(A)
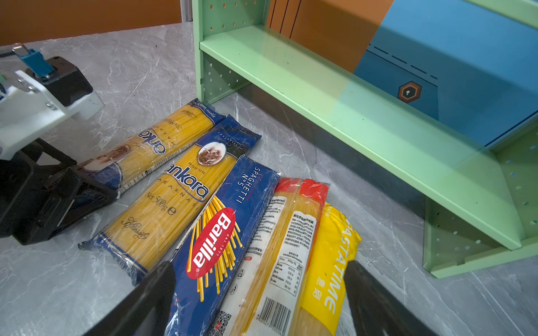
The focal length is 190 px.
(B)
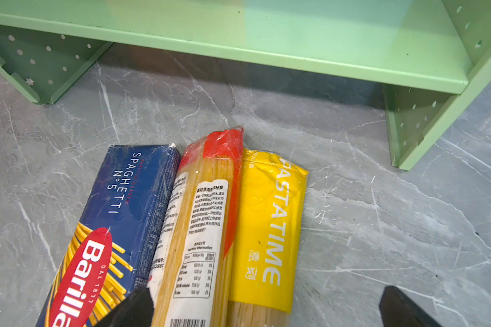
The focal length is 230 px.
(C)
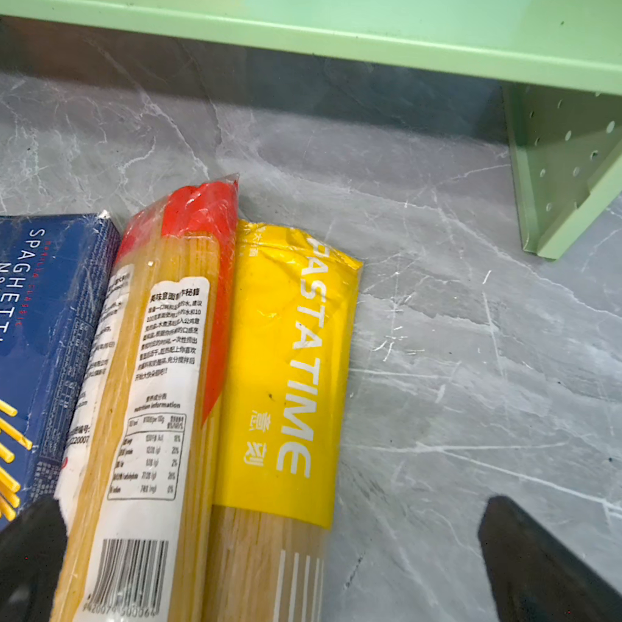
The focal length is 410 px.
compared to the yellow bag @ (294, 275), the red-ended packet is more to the left in this shot.
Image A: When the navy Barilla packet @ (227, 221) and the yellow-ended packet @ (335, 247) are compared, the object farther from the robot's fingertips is the yellow-ended packet.
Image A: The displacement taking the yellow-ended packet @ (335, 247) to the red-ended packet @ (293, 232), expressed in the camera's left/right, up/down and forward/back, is 2.3 inches left, 1.0 inches up and 0.7 inches back.
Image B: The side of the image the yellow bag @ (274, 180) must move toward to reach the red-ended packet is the left.
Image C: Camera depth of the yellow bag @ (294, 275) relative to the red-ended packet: farther.
